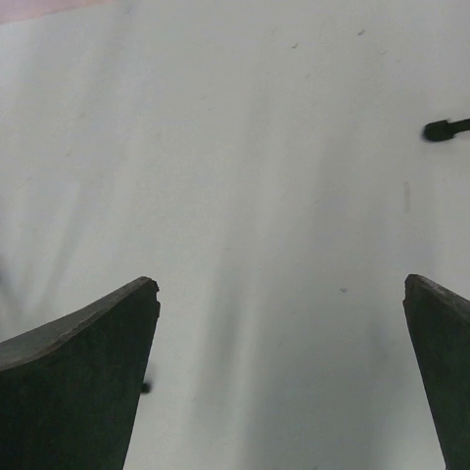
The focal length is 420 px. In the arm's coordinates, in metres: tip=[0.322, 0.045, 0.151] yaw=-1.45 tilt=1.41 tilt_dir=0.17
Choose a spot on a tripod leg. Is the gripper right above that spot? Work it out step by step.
Tripod leg: pixel (441, 131)
Where the gripper would land: (342, 368)
Gap right in the picture ≈ 0.086 m
Gap up in the picture ≈ 0.162 m
Picture right, in the arm's axes = (cos(yaw), sin(yaw)) = (cos(-1.45), sin(-1.45)) = (0.121, -0.993)
Picture up, in the arm's axes = (-sin(yaw), cos(yaw)) = (0.993, 0.121)
Move = gap right · picture right + gap up · picture up = 0.086 · (0.121, -0.993) + 0.162 · (0.993, 0.121) = (0.171, -0.066) m
Target = tip + move = (0.322, 0.045) + (0.171, -0.066) = (0.493, -0.021) m
Length of the move = √(0.171² + (-0.066)²) = 0.183 m
Lined up (within 0.02 m)? 0.183 ≥ 0.02, so no
